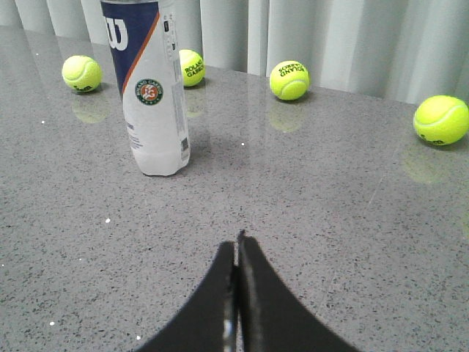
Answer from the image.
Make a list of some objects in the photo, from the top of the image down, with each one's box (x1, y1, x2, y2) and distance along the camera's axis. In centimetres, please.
1. yellow tennis ball: [180, 49, 205, 87]; 66.8 cm
2. yellow tennis ball: [62, 55, 103, 92]; 65.1 cm
3. yellow tennis ball: [270, 61, 310, 100]; 59.8 cm
4. yellow tennis ball: [413, 95, 469, 145]; 47.5 cm

